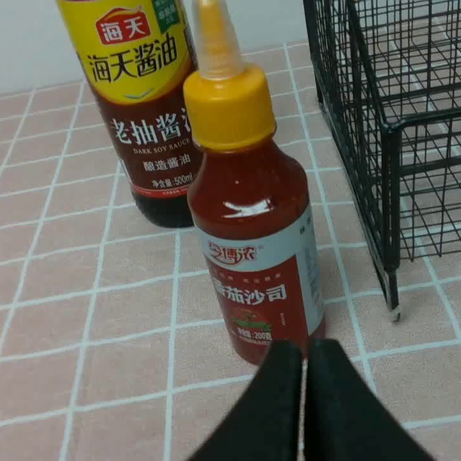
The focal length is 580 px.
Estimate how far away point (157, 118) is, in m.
0.32
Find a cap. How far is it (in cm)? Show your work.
Position in the image: (228, 101)
Endpoints: (185, 81), (256, 66)
Apparent size = sqrt((256 - 185)**2 + (81 - 66)**2) = 73 px
Real size ~ 2.6 cm
Distance = focal length * real size / apparent size = 580 * 2.6 / 73 = 20.7 cm
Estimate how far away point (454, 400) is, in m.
0.26
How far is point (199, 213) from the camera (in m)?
0.23
